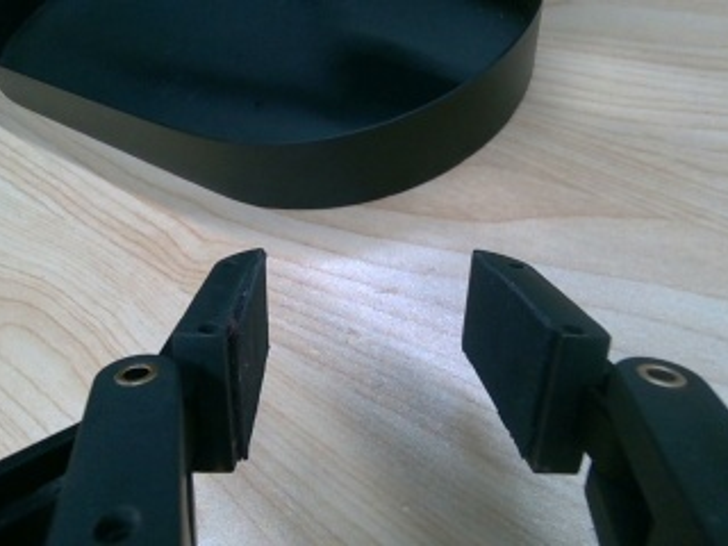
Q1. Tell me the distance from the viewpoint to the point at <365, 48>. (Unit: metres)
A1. 0.205 metres

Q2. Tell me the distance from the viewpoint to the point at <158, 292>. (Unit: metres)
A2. 0.155 metres

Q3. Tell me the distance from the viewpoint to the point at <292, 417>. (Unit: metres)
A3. 0.127 metres

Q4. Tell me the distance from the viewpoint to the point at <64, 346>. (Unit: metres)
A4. 0.149 metres

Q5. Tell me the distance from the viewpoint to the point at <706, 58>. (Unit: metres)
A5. 0.175 metres

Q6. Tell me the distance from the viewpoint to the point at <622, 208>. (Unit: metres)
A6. 0.147 metres

